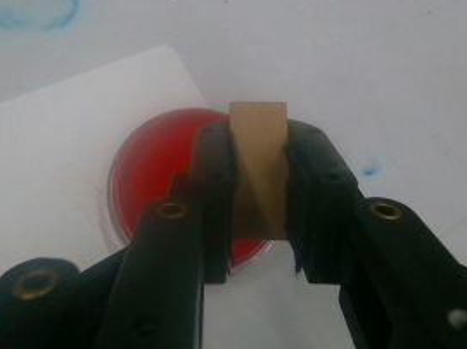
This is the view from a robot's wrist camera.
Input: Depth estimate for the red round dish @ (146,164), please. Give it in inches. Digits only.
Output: 6.6
